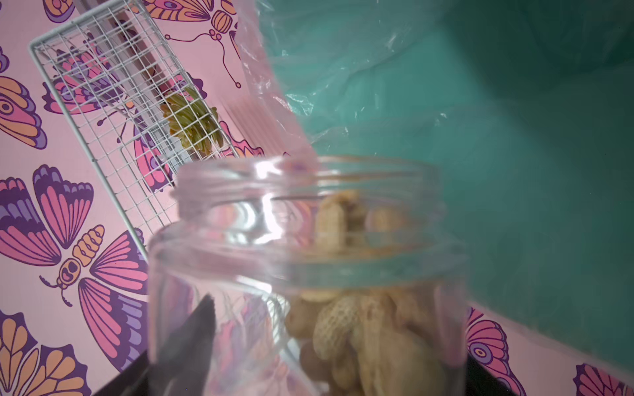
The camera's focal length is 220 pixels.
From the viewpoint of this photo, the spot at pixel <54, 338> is 31.2 centimeters away.
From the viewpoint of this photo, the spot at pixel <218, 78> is 38.0 centimeters away.
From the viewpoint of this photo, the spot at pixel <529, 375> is 33.3 centimeters away.
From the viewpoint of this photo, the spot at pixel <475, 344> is 33.6 centimeters away.
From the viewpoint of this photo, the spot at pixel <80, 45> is 35.8 centimeters away.
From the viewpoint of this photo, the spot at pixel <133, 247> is 32.9 centimeters away.
